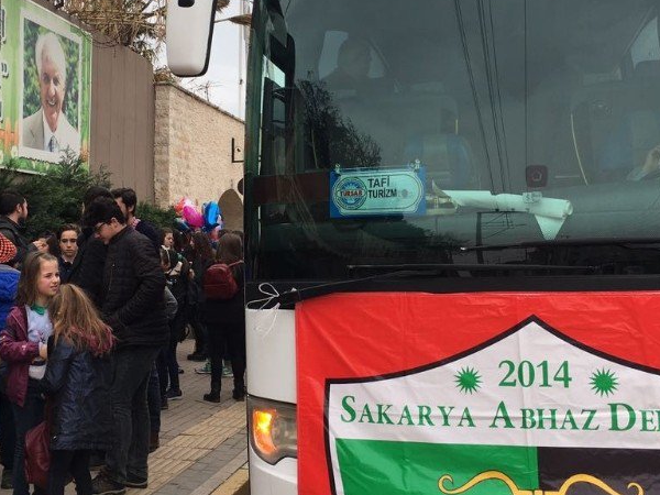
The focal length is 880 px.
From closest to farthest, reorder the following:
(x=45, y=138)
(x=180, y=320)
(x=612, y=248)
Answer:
(x=612, y=248) → (x=180, y=320) → (x=45, y=138)

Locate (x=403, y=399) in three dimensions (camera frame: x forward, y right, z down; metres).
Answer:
(3.50, 0.28, 0.59)

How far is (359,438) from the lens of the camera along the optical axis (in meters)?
3.55

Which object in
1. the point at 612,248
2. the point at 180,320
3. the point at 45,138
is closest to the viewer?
the point at 612,248

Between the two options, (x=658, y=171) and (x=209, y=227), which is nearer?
(x=658, y=171)

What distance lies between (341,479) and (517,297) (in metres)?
1.00

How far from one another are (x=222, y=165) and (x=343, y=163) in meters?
17.0

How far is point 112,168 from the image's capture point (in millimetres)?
14112

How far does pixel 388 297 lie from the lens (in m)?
3.51

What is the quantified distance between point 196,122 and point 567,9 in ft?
48.9

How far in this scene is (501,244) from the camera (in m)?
3.39

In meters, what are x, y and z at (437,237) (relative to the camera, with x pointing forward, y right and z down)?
(3.47, 0.42, -0.04)

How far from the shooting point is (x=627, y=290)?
129 inches

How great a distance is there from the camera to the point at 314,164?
147 inches

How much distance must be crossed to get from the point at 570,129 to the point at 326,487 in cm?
170

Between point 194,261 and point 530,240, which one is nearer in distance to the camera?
point 530,240

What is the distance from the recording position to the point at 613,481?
129 inches

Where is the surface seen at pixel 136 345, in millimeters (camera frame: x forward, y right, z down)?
(5217, -1146, 583)

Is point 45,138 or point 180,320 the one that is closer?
point 180,320

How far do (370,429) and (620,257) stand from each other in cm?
116

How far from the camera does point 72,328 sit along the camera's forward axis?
14.2 ft

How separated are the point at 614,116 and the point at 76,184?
9.01 m

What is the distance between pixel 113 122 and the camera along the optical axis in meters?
14.2
